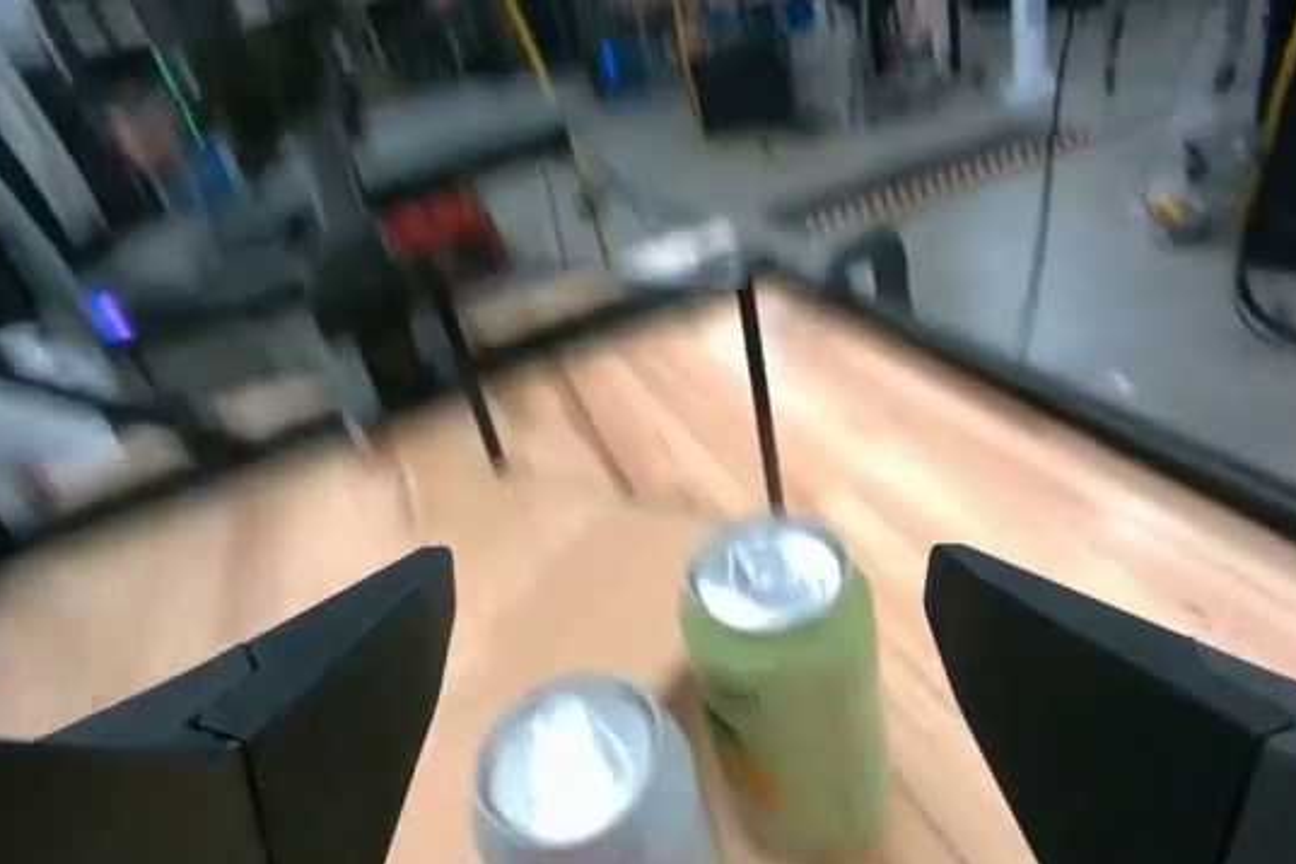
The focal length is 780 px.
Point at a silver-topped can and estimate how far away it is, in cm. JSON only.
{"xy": [563, 771], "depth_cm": 20.7}
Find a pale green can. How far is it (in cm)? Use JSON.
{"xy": [778, 652], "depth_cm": 23.8}
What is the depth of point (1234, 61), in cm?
320.6
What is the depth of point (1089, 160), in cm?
309.9
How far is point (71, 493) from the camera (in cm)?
69.6
